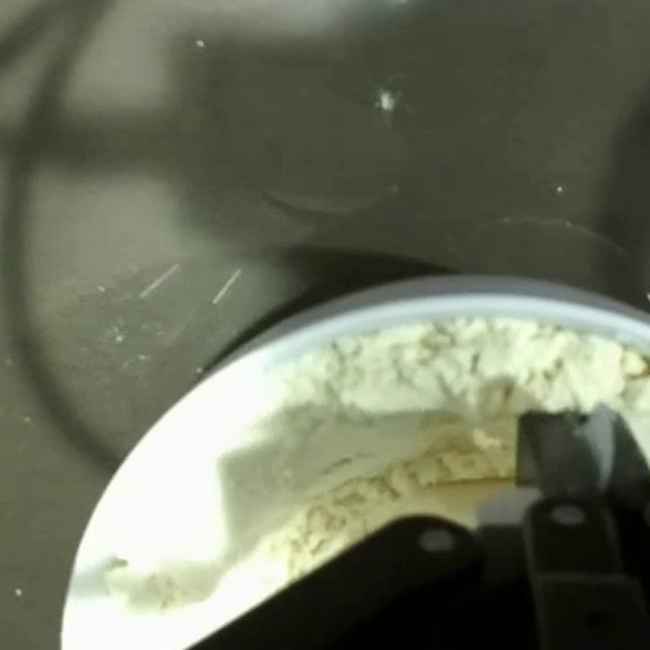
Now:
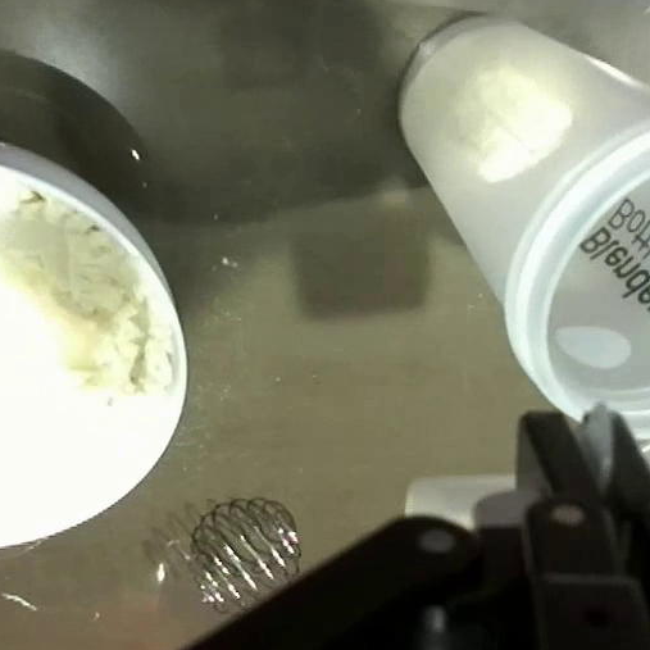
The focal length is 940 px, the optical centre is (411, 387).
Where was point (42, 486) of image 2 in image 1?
out of view
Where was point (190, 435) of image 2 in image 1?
out of view
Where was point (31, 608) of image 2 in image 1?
out of view
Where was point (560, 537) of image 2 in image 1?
on the gripper
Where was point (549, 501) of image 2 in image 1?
on the gripper
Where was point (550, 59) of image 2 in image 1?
out of view
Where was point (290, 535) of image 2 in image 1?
out of view
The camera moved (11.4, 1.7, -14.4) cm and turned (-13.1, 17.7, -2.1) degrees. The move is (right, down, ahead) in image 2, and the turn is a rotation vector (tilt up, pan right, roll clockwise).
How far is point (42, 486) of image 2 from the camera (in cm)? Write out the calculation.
In image 1: out of view, so can't triangulate
Depth by eye ≈ 36.2 cm
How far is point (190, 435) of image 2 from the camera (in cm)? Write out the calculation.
In image 1: out of view, so can't triangulate
Depth by eye ≈ 44.0 cm
